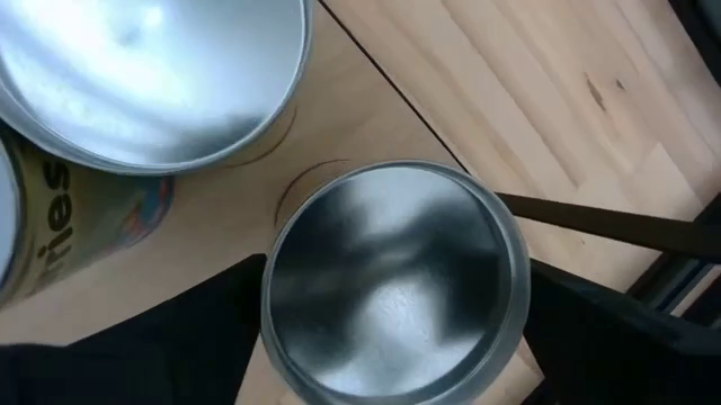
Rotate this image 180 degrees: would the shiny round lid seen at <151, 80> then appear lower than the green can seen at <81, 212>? yes
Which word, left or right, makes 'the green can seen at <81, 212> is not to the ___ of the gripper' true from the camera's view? right
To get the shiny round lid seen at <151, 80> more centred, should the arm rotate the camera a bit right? no
